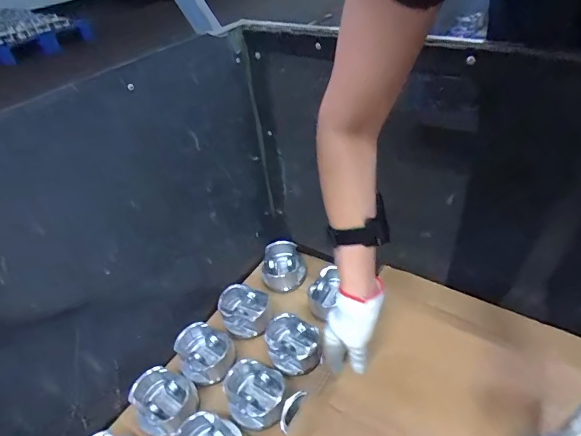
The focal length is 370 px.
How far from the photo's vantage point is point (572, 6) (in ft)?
1.292

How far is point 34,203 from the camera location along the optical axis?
0.450m

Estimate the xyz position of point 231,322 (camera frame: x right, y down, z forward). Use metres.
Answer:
(-0.109, 0.194, 0.692)

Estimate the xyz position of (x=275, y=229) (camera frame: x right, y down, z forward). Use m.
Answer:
(-0.032, 0.025, 0.817)

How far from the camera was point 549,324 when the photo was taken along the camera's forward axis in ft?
1.892

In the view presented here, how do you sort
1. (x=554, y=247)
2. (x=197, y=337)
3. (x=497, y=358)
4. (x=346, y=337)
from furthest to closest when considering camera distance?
(x=197, y=337), (x=554, y=247), (x=497, y=358), (x=346, y=337)

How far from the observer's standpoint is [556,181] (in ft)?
1.874

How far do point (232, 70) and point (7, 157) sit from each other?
0.326 m

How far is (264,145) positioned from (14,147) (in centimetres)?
40.9

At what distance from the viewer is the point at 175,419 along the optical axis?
55.7 cm

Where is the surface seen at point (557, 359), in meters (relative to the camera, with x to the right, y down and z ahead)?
(0.391, 0.207, 0.523)

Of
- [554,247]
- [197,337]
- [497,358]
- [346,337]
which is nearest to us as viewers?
[346,337]

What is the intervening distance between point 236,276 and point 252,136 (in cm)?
30.0

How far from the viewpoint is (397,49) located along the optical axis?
0.308 m

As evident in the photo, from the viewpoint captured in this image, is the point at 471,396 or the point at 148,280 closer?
the point at 471,396

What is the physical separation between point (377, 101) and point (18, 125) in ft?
1.169

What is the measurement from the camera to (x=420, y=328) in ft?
1.791

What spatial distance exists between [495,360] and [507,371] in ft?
0.060

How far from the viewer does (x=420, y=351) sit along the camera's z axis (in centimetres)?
51.7

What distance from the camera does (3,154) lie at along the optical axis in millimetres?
397

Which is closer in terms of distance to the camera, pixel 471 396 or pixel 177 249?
pixel 471 396

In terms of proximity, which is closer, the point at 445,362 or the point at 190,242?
the point at 445,362

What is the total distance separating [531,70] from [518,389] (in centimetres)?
47.3
